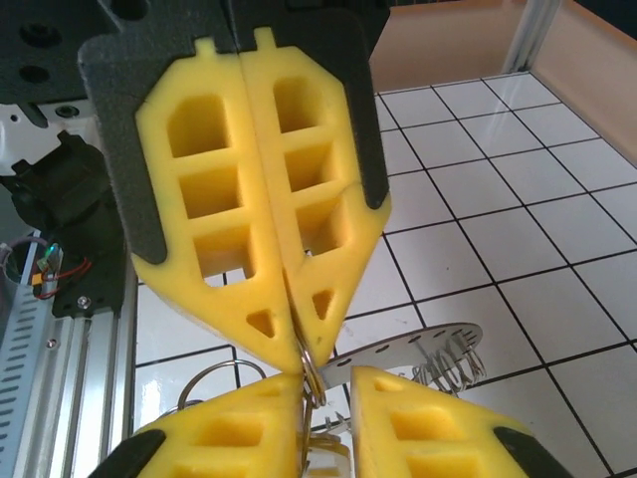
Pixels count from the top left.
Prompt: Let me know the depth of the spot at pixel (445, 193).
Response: The camera is 21.3 inches from the spot at pixel (445, 193).

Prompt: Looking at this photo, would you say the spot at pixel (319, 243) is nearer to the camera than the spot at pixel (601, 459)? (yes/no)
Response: yes

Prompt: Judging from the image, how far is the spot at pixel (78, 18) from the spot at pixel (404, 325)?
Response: About 15.5 inches, straight-line.

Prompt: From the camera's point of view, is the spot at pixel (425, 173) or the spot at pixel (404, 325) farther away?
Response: The spot at pixel (425, 173) is the farther one.

